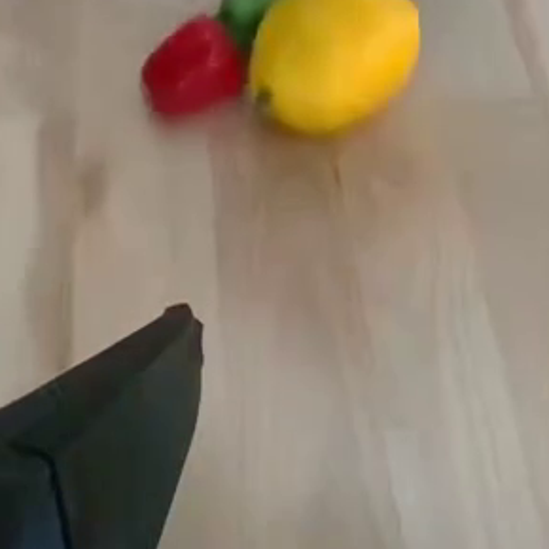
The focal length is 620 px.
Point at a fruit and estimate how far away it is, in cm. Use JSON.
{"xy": [195, 72], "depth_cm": 20.7}
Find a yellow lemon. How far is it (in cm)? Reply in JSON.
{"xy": [337, 38], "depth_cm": 19.8}
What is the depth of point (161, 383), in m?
0.09
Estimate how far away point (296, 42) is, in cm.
19.8
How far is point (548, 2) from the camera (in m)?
0.28
